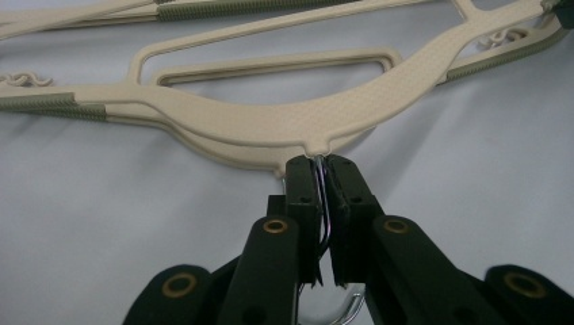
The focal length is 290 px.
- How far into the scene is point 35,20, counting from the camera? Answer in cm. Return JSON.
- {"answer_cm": 20.0}
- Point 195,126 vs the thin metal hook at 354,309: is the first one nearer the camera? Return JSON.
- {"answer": true}
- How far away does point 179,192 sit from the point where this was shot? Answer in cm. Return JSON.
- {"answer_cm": 15.8}
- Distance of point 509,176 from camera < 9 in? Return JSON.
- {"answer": true}
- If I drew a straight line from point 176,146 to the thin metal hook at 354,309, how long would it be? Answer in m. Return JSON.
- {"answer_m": 0.127}
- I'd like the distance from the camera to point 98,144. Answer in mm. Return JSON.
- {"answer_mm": 169}
